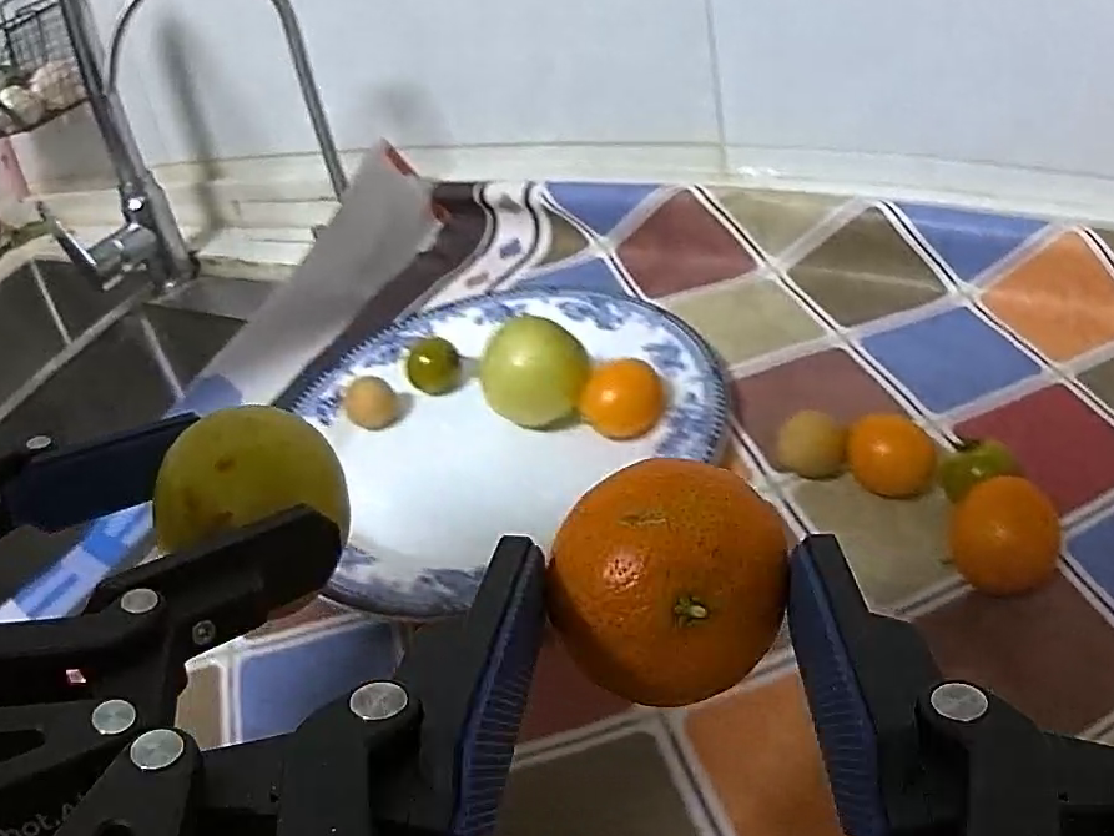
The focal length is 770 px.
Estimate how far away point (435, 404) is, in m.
0.37
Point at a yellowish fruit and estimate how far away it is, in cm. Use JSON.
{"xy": [242, 467], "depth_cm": 14.3}
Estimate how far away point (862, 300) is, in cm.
40.6
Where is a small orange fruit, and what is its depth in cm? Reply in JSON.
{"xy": [893, 456], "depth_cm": 28.0}
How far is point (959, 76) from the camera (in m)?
0.37
